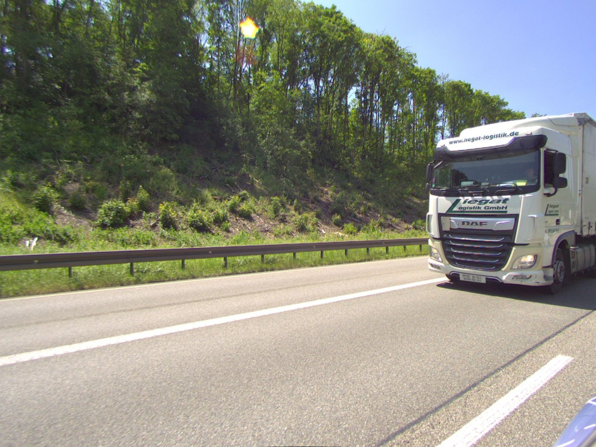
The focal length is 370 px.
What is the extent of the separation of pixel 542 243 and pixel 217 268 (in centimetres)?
813

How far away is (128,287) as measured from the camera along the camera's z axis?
8.22 meters

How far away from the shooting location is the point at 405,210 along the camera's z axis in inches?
1592

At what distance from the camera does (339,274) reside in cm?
1024

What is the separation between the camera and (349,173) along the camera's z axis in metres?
46.9

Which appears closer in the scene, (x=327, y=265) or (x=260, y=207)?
(x=327, y=265)

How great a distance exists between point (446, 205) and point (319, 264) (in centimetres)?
522

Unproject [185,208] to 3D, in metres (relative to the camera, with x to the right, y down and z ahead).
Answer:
(-6.95, -0.92, 22.95)

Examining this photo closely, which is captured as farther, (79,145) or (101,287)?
(79,145)

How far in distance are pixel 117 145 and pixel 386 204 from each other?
2695 cm

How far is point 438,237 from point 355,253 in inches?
254

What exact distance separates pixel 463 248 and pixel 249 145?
111 feet

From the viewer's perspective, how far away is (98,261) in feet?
28.3

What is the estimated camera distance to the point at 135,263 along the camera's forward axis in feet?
32.5

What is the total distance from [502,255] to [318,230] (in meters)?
19.1

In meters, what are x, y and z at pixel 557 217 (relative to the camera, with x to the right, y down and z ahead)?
(5.25, -0.12, 7.42)

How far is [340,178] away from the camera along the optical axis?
150 feet

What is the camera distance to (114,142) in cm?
2999

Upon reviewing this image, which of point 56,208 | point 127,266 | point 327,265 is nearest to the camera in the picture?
point 127,266

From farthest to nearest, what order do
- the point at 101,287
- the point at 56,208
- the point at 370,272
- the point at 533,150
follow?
1. the point at 56,208
2. the point at 370,272
3. the point at 101,287
4. the point at 533,150

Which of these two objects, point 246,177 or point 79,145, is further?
point 246,177

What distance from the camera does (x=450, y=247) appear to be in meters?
8.44

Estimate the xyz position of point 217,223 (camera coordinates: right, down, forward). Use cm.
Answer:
(-485, 2, 2233)
